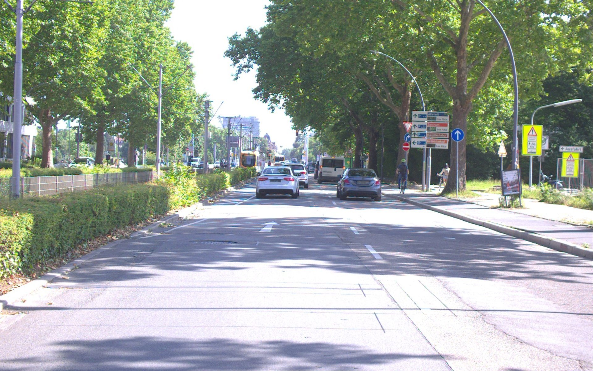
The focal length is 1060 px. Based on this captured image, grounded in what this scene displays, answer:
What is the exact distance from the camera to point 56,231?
545 inches

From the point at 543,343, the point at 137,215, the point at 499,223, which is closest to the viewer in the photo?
the point at 543,343

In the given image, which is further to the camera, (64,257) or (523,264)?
(523,264)

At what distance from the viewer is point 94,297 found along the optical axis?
1124 centimetres

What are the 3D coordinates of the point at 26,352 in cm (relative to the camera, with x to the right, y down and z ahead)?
(-206, 130, 813)

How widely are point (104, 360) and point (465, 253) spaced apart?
1140 centimetres

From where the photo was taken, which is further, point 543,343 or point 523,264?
point 523,264

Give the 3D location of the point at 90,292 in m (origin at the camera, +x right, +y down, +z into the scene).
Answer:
(-2.26, 1.22, 11.70)

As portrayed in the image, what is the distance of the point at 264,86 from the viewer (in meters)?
78.0

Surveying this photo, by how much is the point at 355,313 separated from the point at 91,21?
67.6 meters

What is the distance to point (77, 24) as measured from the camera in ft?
229

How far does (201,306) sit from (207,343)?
200 cm

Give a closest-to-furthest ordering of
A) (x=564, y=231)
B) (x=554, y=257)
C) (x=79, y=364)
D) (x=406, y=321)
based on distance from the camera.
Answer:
(x=79, y=364)
(x=406, y=321)
(x=554, y=257)
(x=564, y=231)

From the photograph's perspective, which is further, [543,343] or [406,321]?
[406,321]

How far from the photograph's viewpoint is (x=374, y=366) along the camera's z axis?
7839 mm

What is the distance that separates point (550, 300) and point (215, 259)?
5.22m

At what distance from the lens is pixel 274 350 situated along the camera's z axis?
835cm

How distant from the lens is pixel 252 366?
7.68m

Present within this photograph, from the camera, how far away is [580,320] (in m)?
10.6

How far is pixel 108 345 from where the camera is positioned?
334 inches

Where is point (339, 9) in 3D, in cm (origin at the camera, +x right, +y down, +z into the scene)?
(200, -750, 4651)

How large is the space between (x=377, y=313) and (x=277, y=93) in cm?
6959

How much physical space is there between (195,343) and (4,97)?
6890 cm
